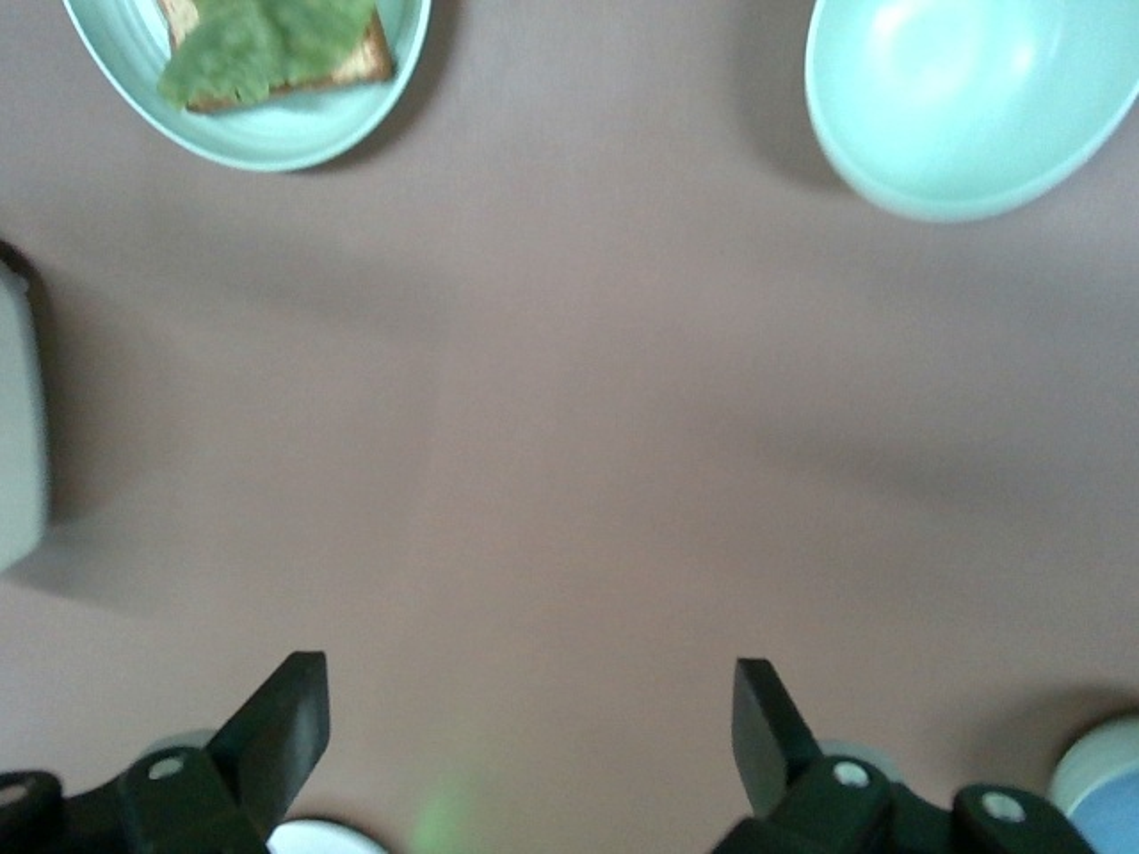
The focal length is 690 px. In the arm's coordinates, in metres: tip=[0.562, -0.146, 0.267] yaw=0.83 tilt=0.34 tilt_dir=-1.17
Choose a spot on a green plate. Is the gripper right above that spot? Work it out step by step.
Green plate: at (298, 132)
Going straight down, the gripper lands at: (621, 365)
Gap right in the picture ≈ -0.177 m
Gap up in the picture ≈ 0.133 m
Picture right, in the arm's axes = (cos(yaw), sin(yaw)) = (cos(0.83), sin(0.83)) = (0.675, 0.738)
Picture up, in the arm's axes = (-sin(yaw), cos(yaw)) = (-0.738, 0.675)
Move = gap right * picture right + gap up * picture up = -0.177 * (0.675, 0.738) + 0.133 * (-0.738, 0.675) = (-0.218, -0.041) m
New position = tip + move = (0.562, -0.146) + (-0.218, -0.041) = (0.344, -0.187) m
Distance to move = sqrt((-0.218)^2 + (-0.041)^2) = 0.222 m
Lined up (within 0.02 m)? 0.222 >= 0.02, so no
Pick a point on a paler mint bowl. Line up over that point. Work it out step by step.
Paler mint bowl: at (954, 107)
Going straight down, the gripper lands at: (621, 365)
Gap right in the picture ≈ 0.160 m
Gap up in the picture ≈ 0.137 m
Picture right, in the arm's axes = (cos(yaw), sin(yaw)) = (cos(0.83), sin(0.83)) = (0.675, 0.738)
Picture up, in the arm's axes = (-sin(yaw), cos(yaw)) = (-0.738, 0.675)
Move = gap right * picture right + gap up * picture up = 0.160 * (0.675, 0.738) + 0.137 * (-0.738, 0.675) = (0.007, 0.211) m
New position = tip + move = (0.562, -0.146) + (0.007, 0.211) = (0.569, 0.065) m
Distance to move = sqrt(0.007^2 + 0.211^2) = 0.211 m
Lined up before the move (within 0.02 m)? 0.211 >= 0.02, so no
